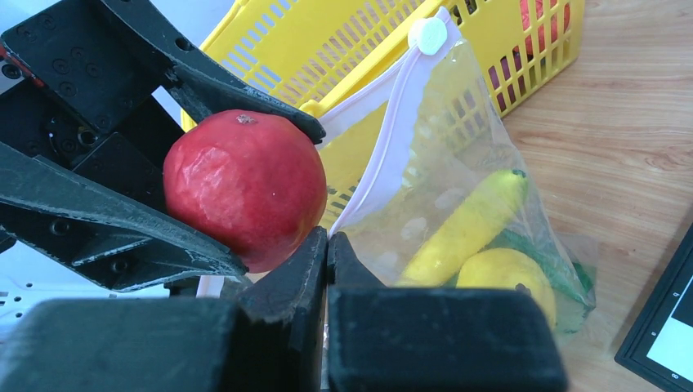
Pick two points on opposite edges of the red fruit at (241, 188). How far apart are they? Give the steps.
Actual span ≈ 5.8 cm
Edges: (209, 234), (289, 122)
Span in pixels = sqrt((289 - 209)^2 + (234 - 122)^2) = 138 px
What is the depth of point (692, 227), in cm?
28.7
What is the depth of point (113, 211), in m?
0.124
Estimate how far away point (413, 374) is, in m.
0.029
